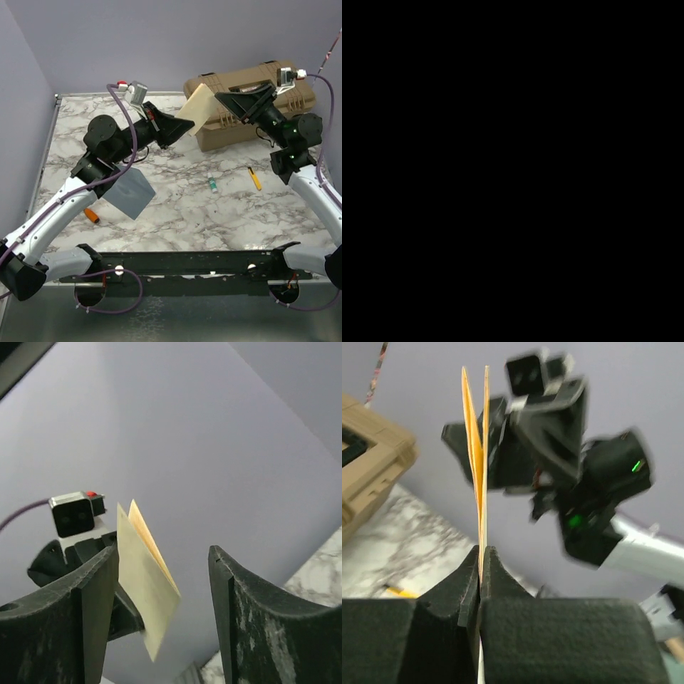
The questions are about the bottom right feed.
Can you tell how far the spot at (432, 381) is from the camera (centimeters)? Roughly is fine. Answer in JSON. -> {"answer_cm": 73}
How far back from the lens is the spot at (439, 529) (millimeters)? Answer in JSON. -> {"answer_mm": 801}
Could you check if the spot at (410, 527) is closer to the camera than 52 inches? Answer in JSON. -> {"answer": true}
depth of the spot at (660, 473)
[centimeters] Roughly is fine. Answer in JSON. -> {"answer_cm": 65}
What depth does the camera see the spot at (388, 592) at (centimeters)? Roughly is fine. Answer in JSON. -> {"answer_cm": 56}
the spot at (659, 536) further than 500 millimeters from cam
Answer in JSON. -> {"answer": false}
